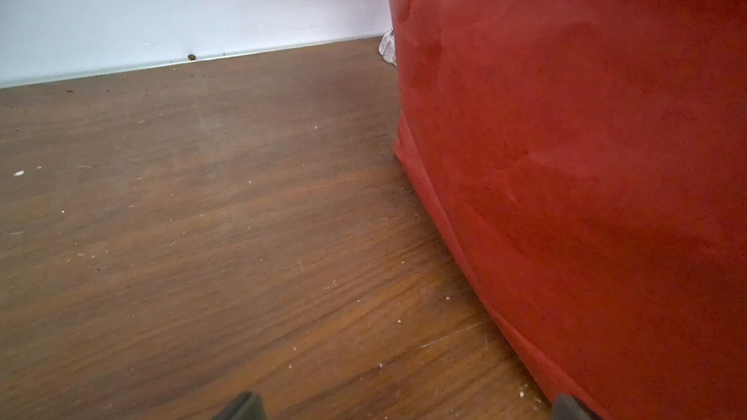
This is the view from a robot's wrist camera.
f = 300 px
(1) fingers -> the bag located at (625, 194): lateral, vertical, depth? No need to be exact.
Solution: Right: 3 inches; up: 2 inches; forward: 1 inch
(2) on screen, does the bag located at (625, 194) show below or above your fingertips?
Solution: Above
